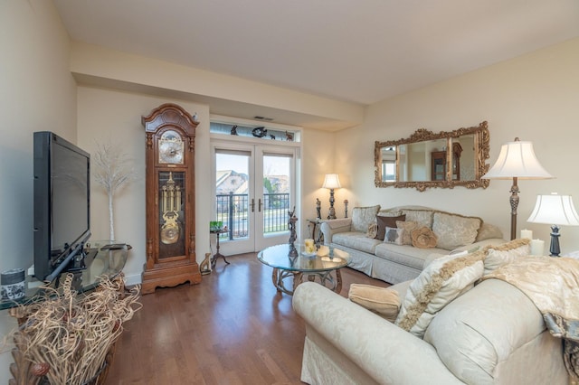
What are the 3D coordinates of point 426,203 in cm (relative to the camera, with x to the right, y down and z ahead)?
(205, 17, 388)

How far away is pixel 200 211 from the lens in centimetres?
370

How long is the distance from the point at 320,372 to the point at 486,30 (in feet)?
10.6

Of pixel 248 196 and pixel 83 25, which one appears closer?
pixel 83 25

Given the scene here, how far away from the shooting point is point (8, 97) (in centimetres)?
143

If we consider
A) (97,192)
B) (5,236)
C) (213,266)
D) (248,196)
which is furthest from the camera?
(248,196)

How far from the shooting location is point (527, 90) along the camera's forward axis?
290 cm

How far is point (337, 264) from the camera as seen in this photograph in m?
2.54

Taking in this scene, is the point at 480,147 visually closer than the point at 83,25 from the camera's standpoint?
No

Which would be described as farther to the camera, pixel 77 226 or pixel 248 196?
pixel 248 196

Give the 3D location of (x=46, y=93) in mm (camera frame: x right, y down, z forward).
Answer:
(-1866, -761, 1994)

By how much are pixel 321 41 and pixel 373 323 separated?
2.58 metres

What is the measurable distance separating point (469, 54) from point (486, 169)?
1378 mm

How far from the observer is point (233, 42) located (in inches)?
105

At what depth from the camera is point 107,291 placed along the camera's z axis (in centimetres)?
129

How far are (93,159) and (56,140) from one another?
6.16ft

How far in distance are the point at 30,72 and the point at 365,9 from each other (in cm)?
248

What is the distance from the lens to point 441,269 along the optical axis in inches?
46.9

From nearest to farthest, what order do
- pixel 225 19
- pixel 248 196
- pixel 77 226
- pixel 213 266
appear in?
pixel 77 226, pixel 225 19, pixel 213 266, pixel 248 196

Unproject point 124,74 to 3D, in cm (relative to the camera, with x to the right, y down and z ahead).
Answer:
(-183, -131, 287)

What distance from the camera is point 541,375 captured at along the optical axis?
46.4 inches

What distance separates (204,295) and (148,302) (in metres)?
0.57

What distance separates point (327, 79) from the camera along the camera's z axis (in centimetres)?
358
